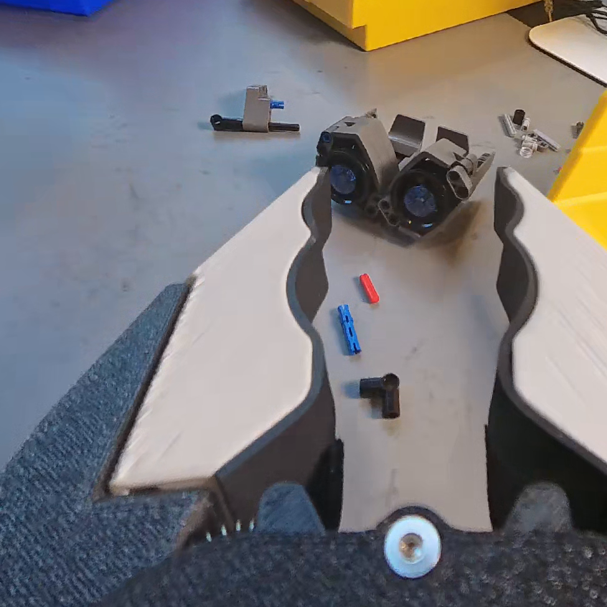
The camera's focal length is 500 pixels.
At what distance from the camera does the red pin at pixel [368, 287] appear (m)?

0.237 metres.

At what distance from the camera does the spot at pixel [519, 238] appear (m)?

0.095 metres.

At what distance from the camera does the spot at pixel [400, 225] appear (m)?

0.247 metres.

At what distance from the camera does the spot at pixel [279, 74] appear (m)?

0.366 metres.

At what distance from the camera does the spot at pixel [84, 287] appear (m)?

0.259 metres.

